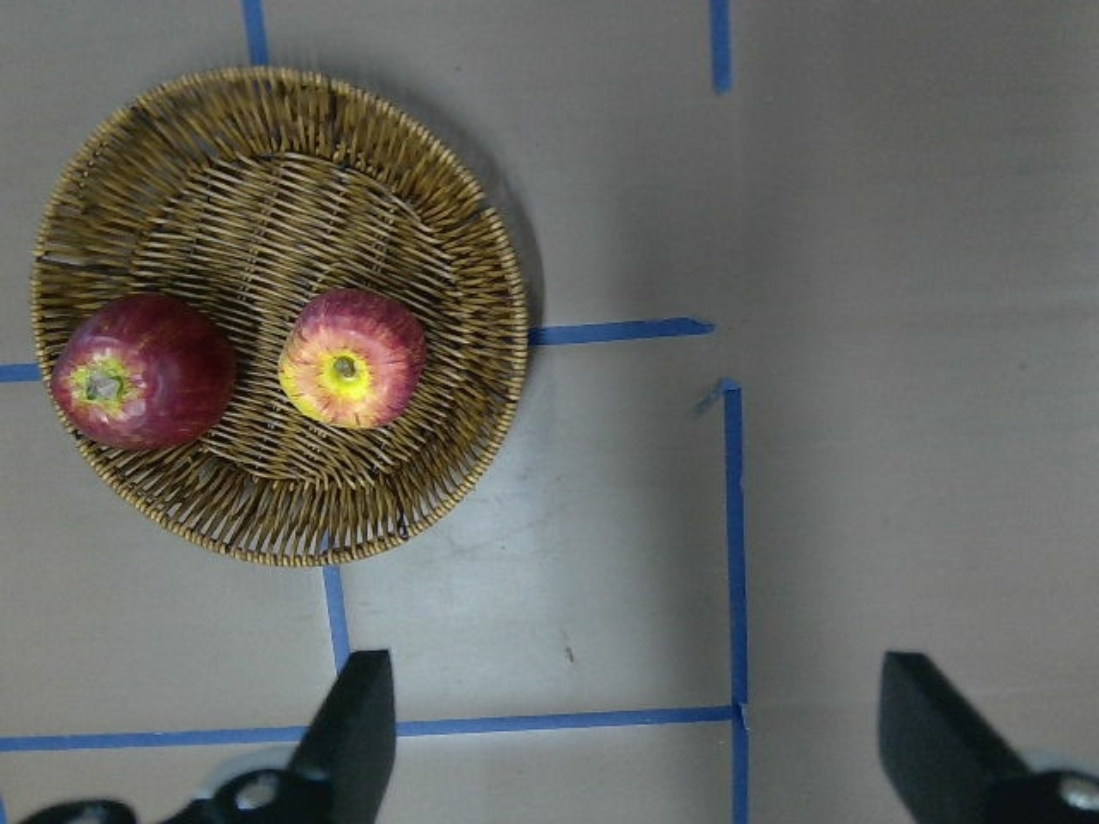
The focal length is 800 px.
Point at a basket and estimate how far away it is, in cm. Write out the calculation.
Location: (242, 193)
Edge pixels: (49, 201), (507, 430)
Size in pixels = √((507 - 49)² + (430 - 201)²) = 512 px
Physical size ≈ 25.4 cm
Depth = focal length × physical size / size in pixels = 800 × 25.4 / 512 = 39.7 cm
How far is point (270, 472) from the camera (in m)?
0.454
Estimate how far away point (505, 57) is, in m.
0.406
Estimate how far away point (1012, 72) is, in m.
0.407
